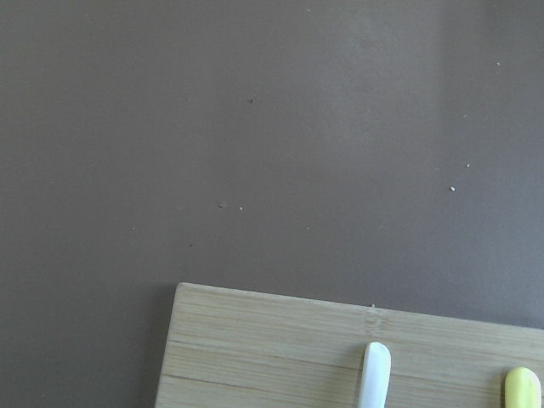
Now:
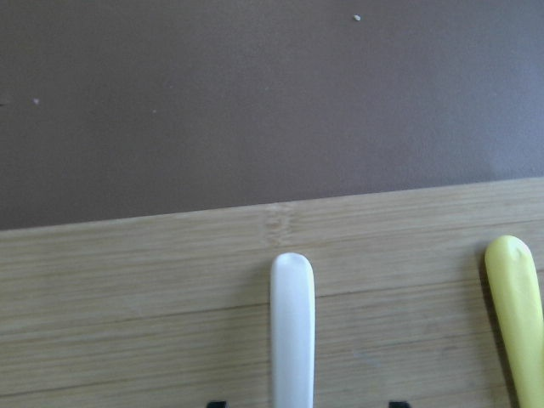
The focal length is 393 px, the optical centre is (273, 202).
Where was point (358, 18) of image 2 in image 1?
[453, 189]
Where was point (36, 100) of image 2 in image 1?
[240, 208]
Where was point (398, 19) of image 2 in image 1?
[482, 194]
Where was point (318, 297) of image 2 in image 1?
[390, 374]
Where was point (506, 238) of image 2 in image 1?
[523, 369]
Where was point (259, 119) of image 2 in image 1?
[373, 246]
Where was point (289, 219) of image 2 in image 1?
[381, 321]
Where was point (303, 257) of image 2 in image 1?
[386, 347]
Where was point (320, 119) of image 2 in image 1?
[413, 254]
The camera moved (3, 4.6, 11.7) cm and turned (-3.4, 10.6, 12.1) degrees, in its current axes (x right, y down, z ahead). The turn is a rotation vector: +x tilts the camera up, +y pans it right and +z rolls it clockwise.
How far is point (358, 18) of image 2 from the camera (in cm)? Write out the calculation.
Same point in image 1: (453, 189)
Lens distortion: small
Corrected for the turn = (453, 189) rotated by (3.4, -10.6, -12.1) degrees = (364, 139)
Parallax in y = 139 - 18 = 121 px
Pixels from centre = 139 - 202 = -63 px
Depth = (focal length × move down - pixels from centre × move ahead) / parallax = (393 × 4.6 - (-63) × 11.7) / 121 = (1807.8 - (-737.1)) / 121 = 2544.9 / 121 = 21.0 cm
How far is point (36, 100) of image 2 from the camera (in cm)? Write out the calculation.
Same point in image 1: (240, 208)
Lens distortion: small
Corrected for the turn = (240, 208) rotated by (3.4, -10.6, -12.1) degrees = (165, 199)
Parallax in x = 165 - 36 = 129 px
Pixels from centre = 165 - 273 = -108 px
Depth = (focal length × move right - pixels from centre × move ahead) / parallax = (393 × 3 - (-108) × 11.7) / 129 = (1179 - (-1263.6)) / 129 = 2442.6 / 129 = 18.9 cm
